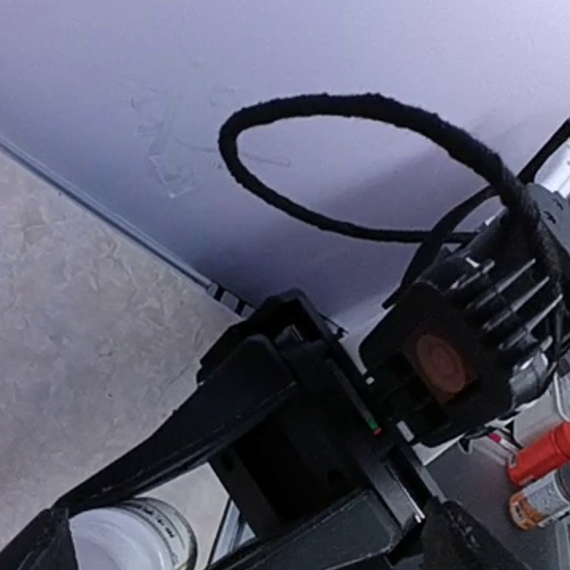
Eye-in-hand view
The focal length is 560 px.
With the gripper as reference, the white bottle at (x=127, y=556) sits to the left.
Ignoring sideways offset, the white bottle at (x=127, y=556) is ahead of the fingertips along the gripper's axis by 0.3 inches.
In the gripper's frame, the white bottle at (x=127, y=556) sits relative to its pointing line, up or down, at 0.8 inches down.
